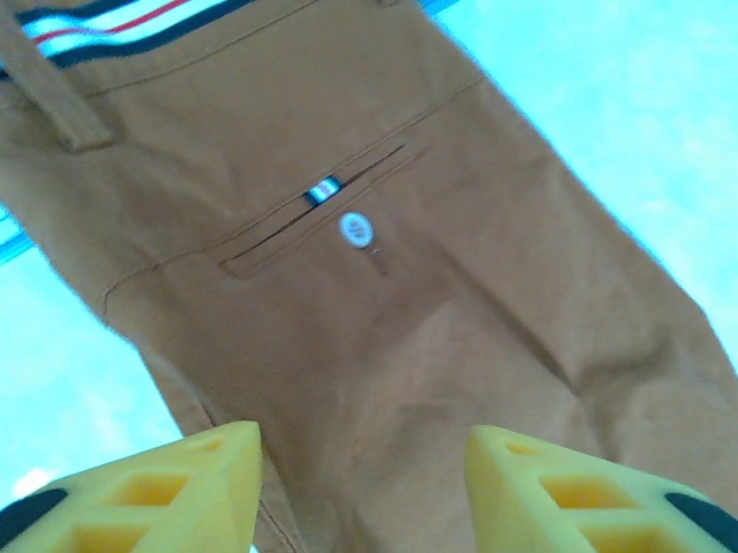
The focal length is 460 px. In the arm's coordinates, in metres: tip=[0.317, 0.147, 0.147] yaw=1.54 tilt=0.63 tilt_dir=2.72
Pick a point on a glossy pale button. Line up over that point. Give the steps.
Glossy pale button: at (358, 229)
Going straight down, the gripper lands at: (296, 387)
Error right in the image ≈ 0.031 m
Error up in the image ≈ 0.075 m
Image right, in the arm's axes = (cos(yaw), sin(yaw)) = (cos(1.54), sin(1.54)) = (0.031, 1.000)
Image up, in the arm's axes = (-sin(yaw), cos(yaw)) = (-1.000, 0.031)
Move = error right × image right + error up × image up = 0.031 × (0.031, 1.000) + 0.075 × (-1.000, 0.031) = (-0.074, 0.033) m
Goal = tip + move = (0.317, 0.147) + (-0.074, 0.033) = (0.243, 0.180) m
Distance to move = √((-0.074)² + 0.033²) = 0.081 m
Lined up already (within 0.02 m)? 0.081 ≥ 0.02, so no
